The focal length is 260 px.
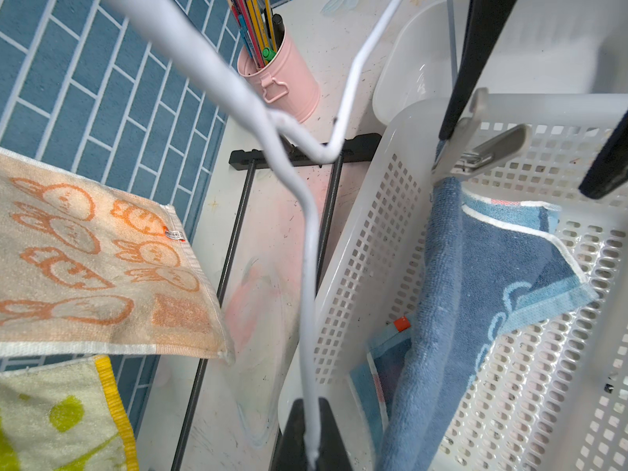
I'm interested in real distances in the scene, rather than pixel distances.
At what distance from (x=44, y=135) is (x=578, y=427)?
70.3cm

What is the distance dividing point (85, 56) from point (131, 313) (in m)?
0.443

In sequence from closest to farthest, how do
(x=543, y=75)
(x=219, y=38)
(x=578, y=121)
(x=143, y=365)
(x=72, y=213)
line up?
(x=578, y=121)
(x=72, y=213)
(x=543, y=75)
(x=143, y=365)
(x=219, y=38)

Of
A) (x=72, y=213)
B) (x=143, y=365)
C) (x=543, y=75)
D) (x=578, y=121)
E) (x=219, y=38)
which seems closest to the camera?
(x=578, y=121)

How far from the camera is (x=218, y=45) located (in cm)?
59.1

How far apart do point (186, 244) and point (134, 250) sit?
6.5 centimetres

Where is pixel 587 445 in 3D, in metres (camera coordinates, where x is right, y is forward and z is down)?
(0.238, 0.221, 0.170)

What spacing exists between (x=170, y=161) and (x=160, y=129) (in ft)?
0.186

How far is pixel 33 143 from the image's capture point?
37.2 cm

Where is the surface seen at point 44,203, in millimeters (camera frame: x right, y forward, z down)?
(-258, 251, -28)

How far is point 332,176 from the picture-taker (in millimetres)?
413

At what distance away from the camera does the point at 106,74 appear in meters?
0.437

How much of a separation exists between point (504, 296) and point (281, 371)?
291 millimetres

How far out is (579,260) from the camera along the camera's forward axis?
0.847ft

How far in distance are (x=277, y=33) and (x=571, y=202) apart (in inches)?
16.01

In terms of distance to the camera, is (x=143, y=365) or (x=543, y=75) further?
(x=143, y=365)

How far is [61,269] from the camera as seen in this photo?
0.197 metres

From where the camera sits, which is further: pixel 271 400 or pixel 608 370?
pixel 271 400

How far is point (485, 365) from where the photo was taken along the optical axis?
0.872 ft

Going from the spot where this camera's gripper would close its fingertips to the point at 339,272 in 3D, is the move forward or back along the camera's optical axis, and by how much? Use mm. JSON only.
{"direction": "forward", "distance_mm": 177}

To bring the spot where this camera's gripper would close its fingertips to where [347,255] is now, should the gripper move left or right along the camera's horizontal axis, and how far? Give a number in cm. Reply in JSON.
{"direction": "right", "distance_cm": 3.5}

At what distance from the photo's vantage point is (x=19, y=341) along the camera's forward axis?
128 mm

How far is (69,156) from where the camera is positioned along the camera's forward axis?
40.5cm

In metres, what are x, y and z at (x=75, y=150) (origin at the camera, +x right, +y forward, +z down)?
(-0.368, 0.410, -0.122)

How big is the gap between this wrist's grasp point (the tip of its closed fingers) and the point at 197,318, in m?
0.174

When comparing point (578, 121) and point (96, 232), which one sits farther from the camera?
point (96, 232)

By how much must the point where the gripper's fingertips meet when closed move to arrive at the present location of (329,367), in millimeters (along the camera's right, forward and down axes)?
(19, 194, 81)
